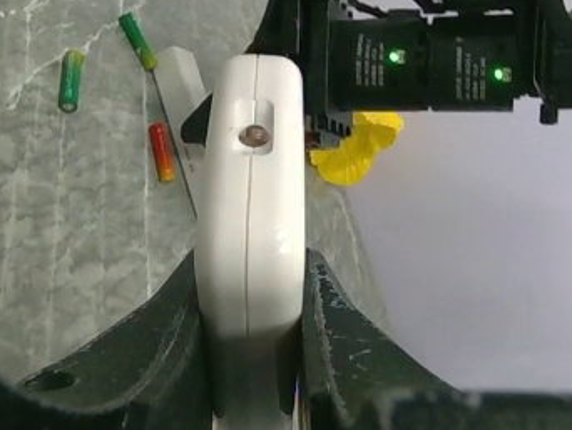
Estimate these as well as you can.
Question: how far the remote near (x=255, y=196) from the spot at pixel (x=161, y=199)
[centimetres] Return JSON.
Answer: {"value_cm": 35.7}

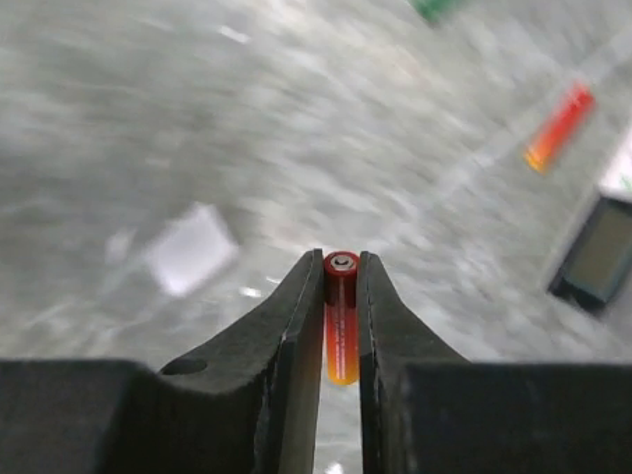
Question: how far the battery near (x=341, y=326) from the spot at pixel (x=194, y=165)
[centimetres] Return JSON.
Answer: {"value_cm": 19.4}

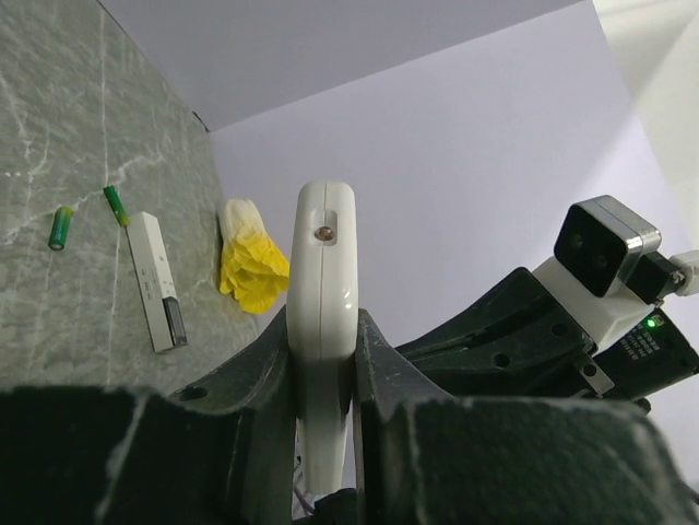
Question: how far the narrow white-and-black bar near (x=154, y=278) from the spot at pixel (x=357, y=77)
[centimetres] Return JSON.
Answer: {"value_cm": 68.3}

